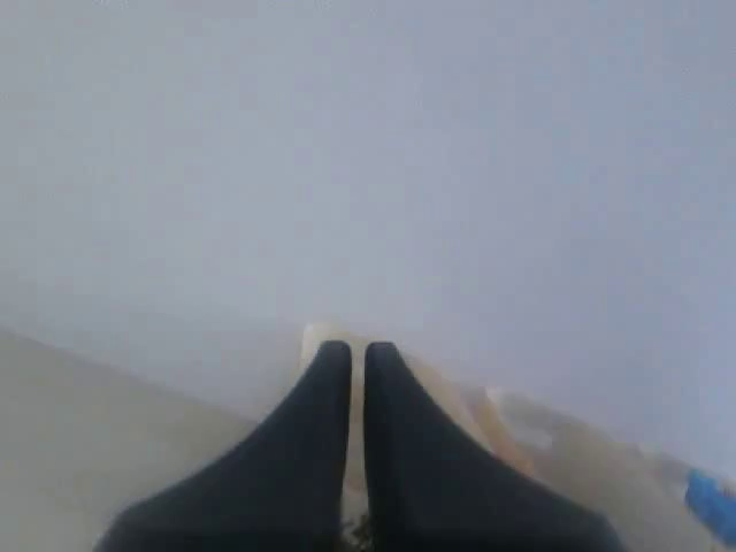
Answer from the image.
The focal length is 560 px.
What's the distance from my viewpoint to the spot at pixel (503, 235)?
62.8 centimetres
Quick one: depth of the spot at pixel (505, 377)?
70.0 centimetres
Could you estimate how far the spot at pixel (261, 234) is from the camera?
65.0 centimetres
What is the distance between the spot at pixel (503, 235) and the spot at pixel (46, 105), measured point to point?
50.0 centimetres
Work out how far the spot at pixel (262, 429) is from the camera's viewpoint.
7.8 centimetres
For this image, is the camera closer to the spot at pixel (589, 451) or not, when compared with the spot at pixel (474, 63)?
No
